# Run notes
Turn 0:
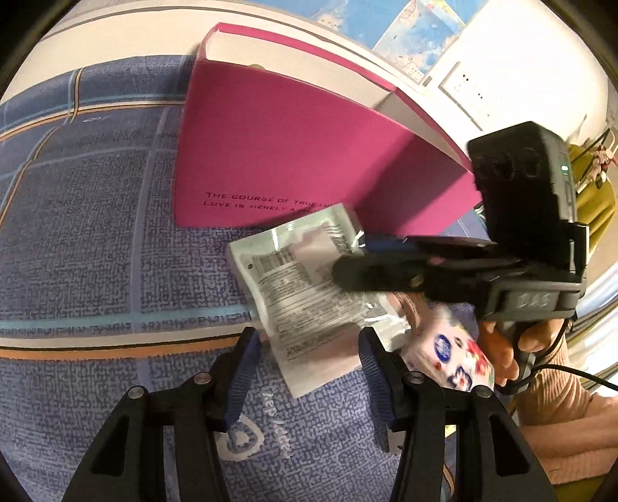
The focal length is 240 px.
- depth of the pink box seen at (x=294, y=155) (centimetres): 11
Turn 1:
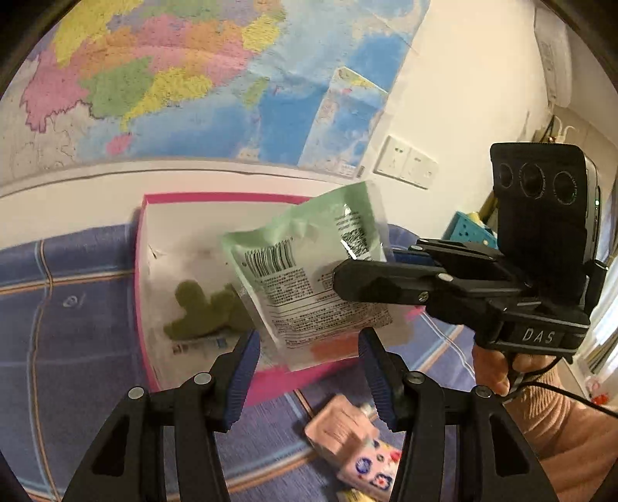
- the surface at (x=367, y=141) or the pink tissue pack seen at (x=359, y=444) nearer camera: pink tissue pack seen at (x=359, y=444)
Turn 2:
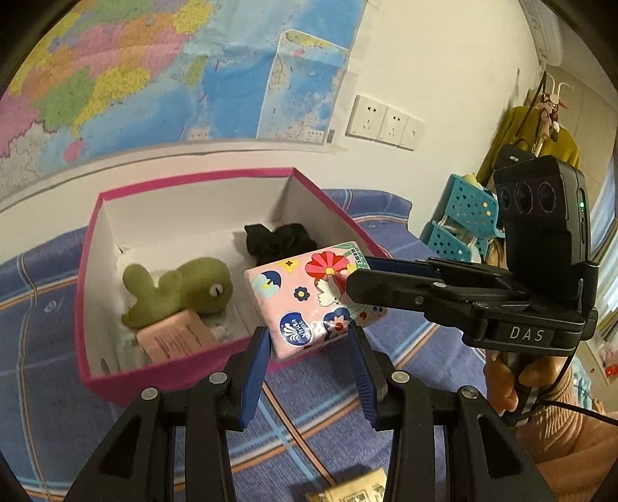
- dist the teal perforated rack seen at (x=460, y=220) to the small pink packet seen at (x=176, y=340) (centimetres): 93
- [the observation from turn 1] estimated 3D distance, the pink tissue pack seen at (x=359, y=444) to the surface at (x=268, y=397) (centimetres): 10
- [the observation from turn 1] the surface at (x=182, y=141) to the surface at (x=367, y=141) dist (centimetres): 32
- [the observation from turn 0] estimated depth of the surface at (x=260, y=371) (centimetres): 11
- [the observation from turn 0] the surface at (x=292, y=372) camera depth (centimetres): 12
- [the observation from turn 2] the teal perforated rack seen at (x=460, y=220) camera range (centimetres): 76
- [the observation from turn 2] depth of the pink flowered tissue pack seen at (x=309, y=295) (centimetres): 13
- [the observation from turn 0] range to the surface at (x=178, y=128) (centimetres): 18
